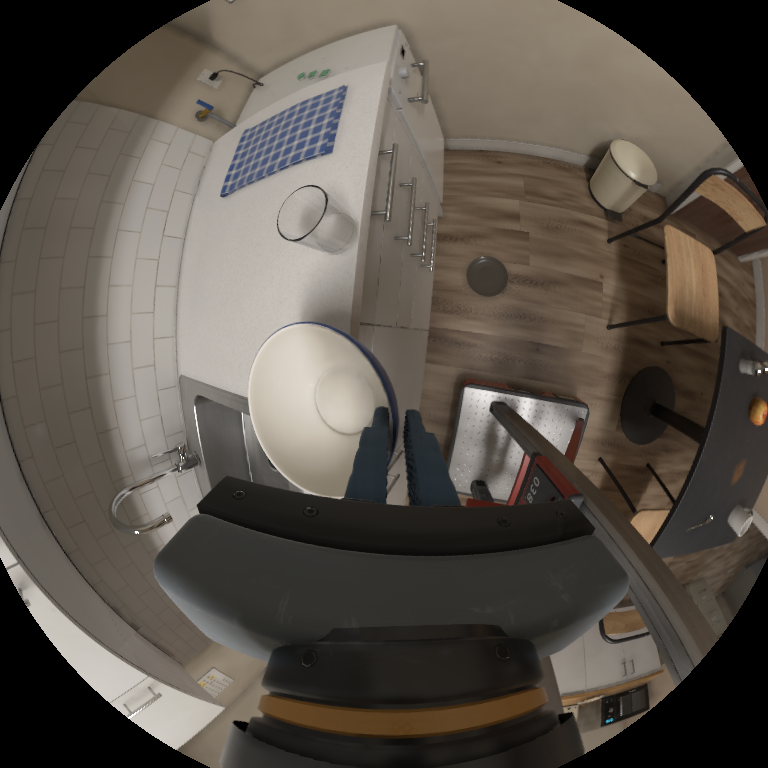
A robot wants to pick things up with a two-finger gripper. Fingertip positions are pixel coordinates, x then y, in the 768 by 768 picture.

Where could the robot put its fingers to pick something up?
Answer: [[311, 254], [346, 200]]

